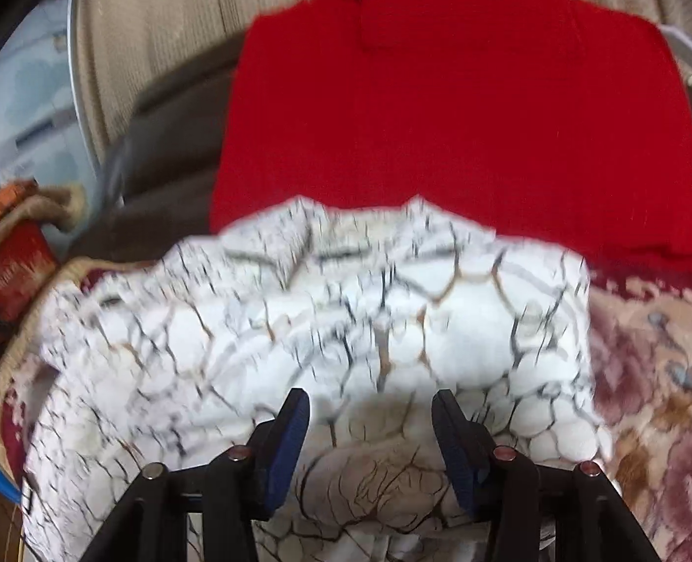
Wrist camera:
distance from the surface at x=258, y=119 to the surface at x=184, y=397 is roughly 17 inches
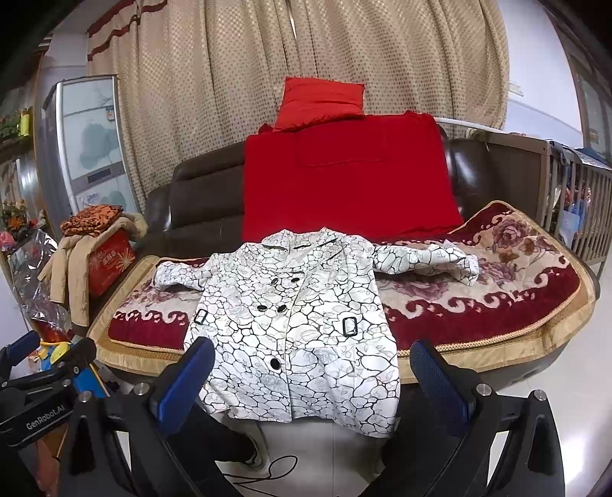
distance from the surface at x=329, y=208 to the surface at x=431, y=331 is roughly 24 inches
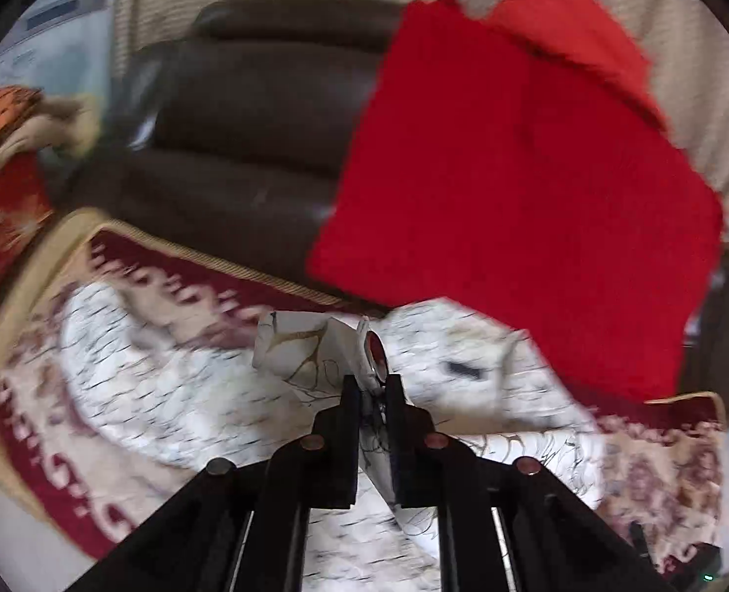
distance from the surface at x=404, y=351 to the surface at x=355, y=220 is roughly 8 inches
